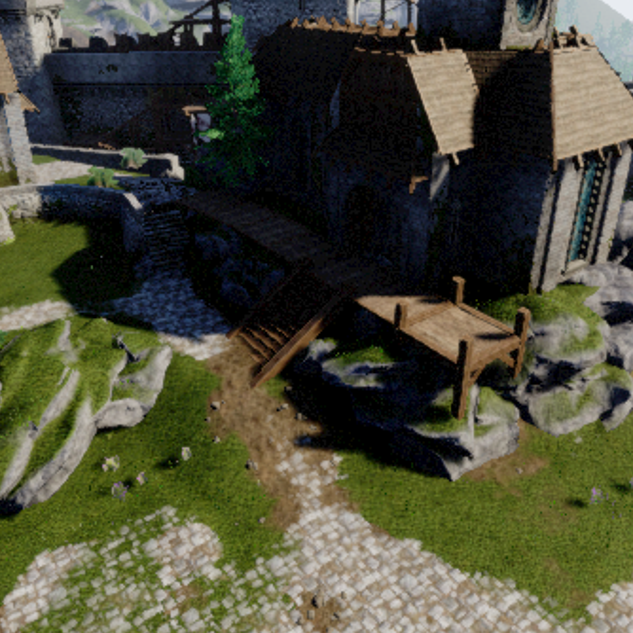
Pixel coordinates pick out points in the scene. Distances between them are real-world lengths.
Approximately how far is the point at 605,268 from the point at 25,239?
30219 mm

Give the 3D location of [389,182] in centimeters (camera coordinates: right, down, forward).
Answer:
(277, -522, 2301)

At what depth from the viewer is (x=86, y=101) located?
54.2m

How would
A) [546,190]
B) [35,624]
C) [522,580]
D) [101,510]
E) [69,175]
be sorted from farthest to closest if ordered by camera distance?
1. [69,175]
2. [546,190]
3. [101,510]
4. [522,580]
5. [35,624]

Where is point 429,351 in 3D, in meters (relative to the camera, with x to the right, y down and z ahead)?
(3.91, 1.12, 21.70)

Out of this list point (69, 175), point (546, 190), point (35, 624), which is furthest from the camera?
point (69, 175)

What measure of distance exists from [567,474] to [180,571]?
13343 mm

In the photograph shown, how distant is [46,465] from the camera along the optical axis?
2016 cm

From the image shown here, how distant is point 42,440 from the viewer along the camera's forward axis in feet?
68.2

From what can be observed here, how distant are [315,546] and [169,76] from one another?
150ft

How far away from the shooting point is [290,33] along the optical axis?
32934 millimetres

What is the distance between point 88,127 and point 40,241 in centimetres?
2635

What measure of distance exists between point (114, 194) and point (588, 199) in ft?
80.7

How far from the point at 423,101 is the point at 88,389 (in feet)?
53.1

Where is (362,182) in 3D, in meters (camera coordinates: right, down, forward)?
(1.93, -5.74, 25.28)

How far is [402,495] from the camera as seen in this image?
69.5 feet

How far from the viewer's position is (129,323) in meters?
26.7

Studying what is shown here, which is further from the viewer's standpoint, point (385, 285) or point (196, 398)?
point (385, 285)

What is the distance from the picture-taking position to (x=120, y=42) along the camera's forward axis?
51.9 m

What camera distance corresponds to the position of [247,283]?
27.3 m

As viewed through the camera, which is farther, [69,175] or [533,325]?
[69,175]

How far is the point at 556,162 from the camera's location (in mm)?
21044
